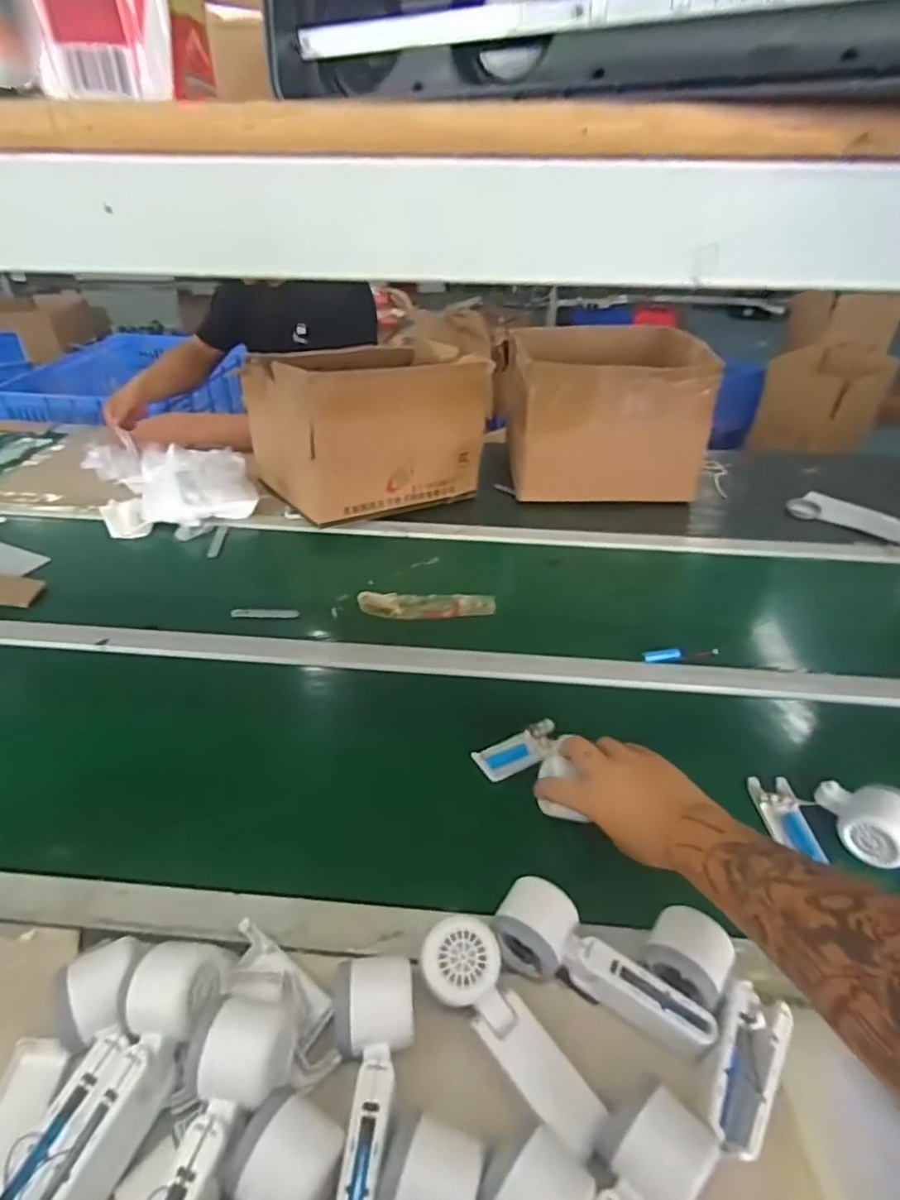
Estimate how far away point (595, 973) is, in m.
0.448
